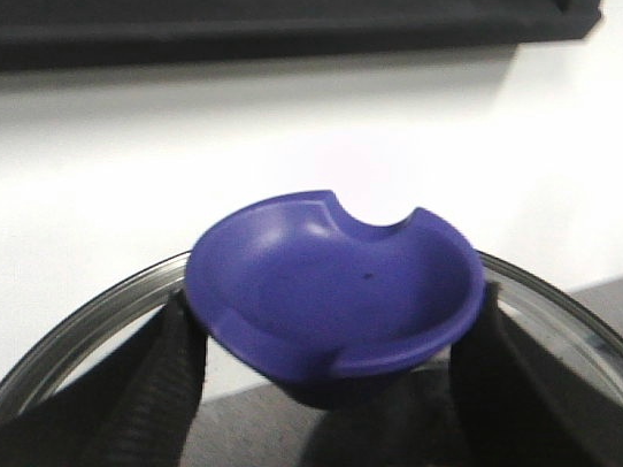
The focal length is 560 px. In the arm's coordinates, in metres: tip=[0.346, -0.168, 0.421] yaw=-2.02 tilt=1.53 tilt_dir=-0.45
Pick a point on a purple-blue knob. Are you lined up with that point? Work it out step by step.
Purple-blue knob: at (336, 300)
Going straight down, the gripper lands at: (332, 329)
Error right in the picture ≈ 0.001 m
Error up in the picture ≈ 0.003 m
Picture right, in the arm's axes = (cos(yaw), sin(yaw)) = (cos(-2.02), sin(-2.02)) = (-0.434, -0.901)
Picture up, in the arm's axes = (-sin(yaw), cos(yaw)) = (0.901, -0.434)
Move = error right × picture right + error up × picture up = 0.001 × (-0.434, -0.901) + 0.003 × (0.901, -0.434) = (0.002, -0.002) m
Target = tip + move = (0.346, -0.168) + (0.002, -0.002) = (0.348, -0.170) m
Length of the move = √(0.002² + (-0.002)²) = 0.003 m
Lined up (within 0.02 m)? 0.003 < 0.02, so yes
